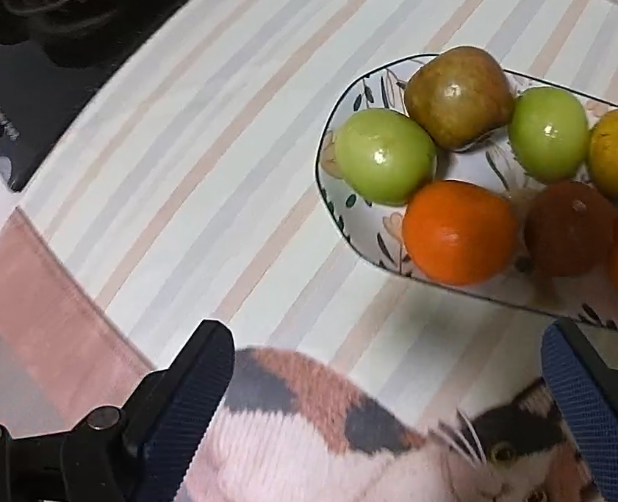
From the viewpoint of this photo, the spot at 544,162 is 238 millimeters away.
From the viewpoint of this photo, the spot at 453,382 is 256 millimeters away.
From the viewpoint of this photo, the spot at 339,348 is 273 millimeters away.
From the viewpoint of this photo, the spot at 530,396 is 244 millimeters away.
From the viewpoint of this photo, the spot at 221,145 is 324 millimeters away.
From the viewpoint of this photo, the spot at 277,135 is 318 millimeters away.
